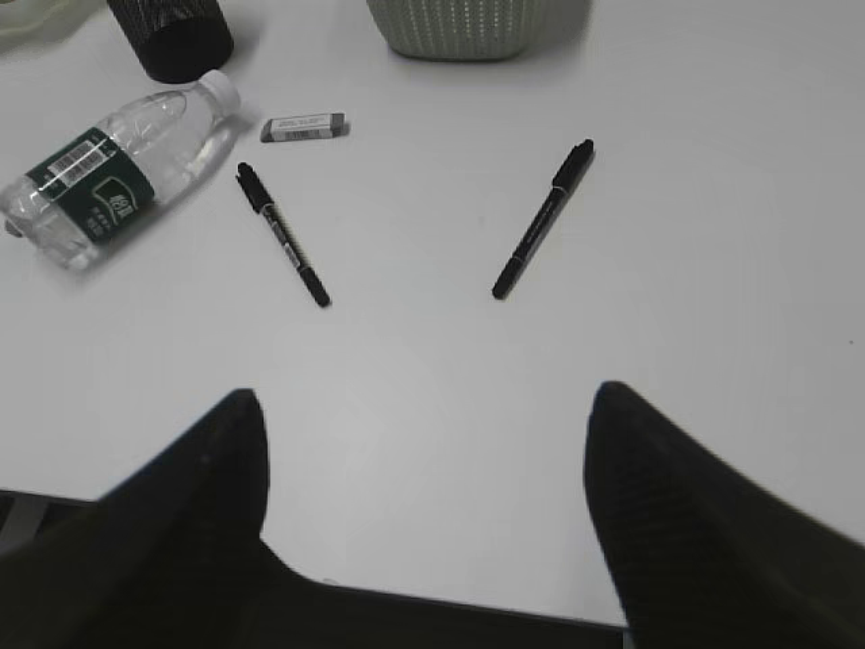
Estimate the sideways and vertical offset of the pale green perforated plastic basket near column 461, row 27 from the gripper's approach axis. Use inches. Right 1.3 in, up 2.1 in.
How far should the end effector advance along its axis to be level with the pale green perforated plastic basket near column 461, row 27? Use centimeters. 42.1 cm.
